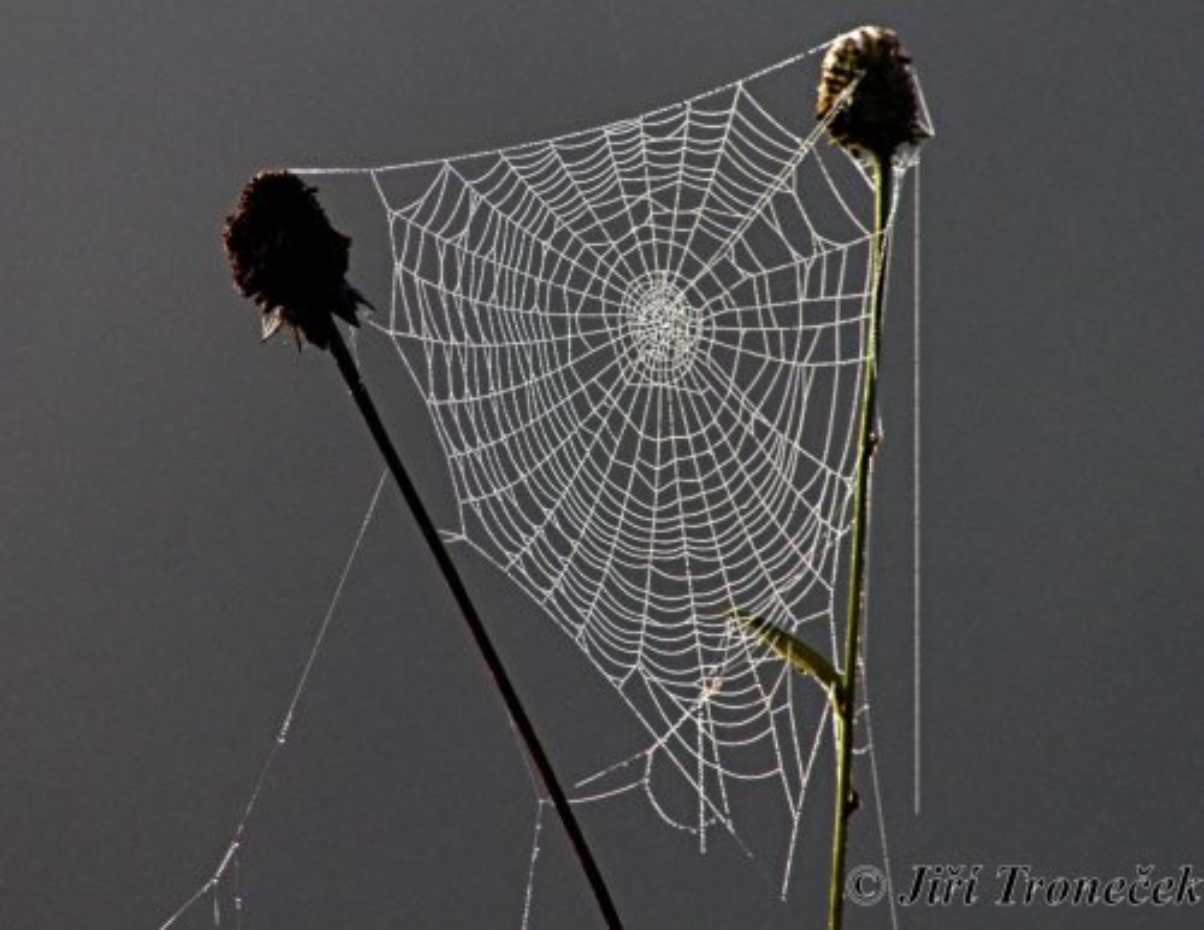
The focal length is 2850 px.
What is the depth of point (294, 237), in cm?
32.9
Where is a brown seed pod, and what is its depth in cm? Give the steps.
Location: (290, 259)
Opposite edges: (254, 177), (328, 343)
Size in the image = sqrt((328 - 254)**2 + (343 - 177)**2) = 182 px
Physical size ~ 2.1 cm
Depth = focal length * physical size / size in the image = 2850 * 2.1 / 182 = 32.9 cm
